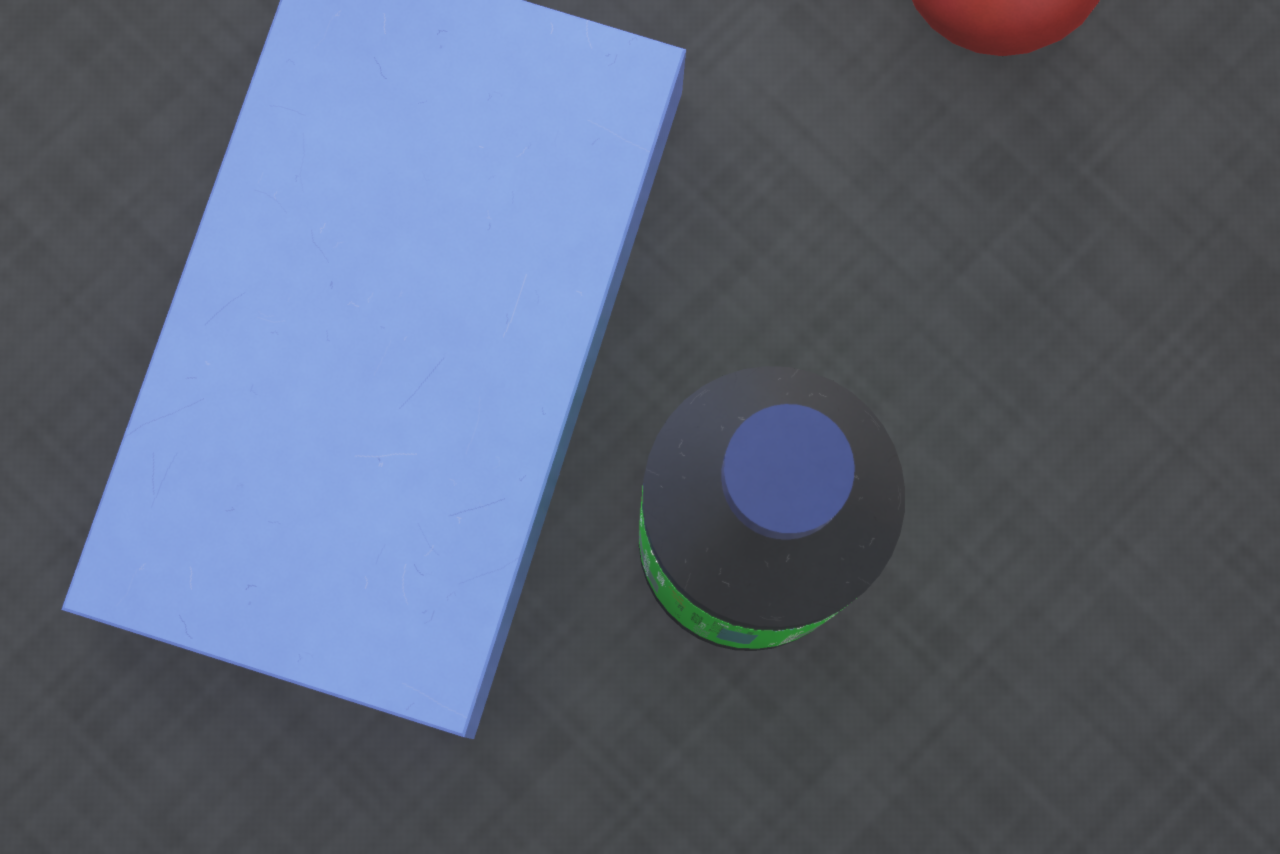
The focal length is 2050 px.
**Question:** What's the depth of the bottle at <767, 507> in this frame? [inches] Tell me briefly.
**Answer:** Looks like 18.5 in.

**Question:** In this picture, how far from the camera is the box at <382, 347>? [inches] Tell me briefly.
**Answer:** Looks like 23.2 in.

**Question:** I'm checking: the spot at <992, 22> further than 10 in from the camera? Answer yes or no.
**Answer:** yes

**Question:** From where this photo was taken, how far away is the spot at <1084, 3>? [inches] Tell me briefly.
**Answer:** Its depth is about 23.9 in.

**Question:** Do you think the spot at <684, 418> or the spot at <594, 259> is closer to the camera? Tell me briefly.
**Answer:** I'd say the spot at <684, 418>.

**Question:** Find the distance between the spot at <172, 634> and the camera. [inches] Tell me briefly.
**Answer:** About 22.6 in.

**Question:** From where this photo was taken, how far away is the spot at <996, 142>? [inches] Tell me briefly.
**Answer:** I'd estimate 25.3 in.

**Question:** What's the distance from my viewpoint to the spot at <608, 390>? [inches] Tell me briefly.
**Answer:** I'd say 24.8 in.

